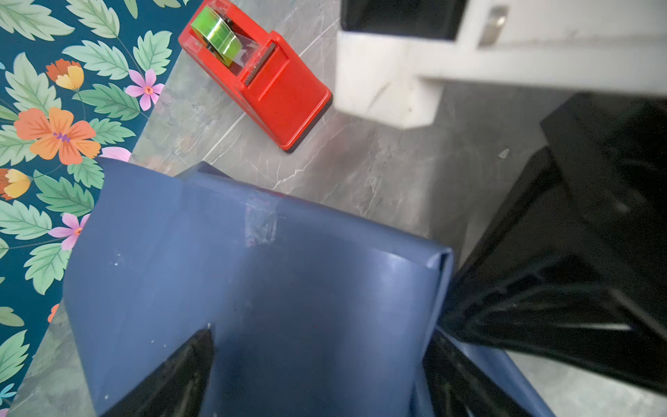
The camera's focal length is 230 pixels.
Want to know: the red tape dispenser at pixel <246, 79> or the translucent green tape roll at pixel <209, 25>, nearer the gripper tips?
The red tape dispenser.
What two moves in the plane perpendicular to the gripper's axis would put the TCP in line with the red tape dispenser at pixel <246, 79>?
Left by 4.7 cm; up by 9.1 cm.
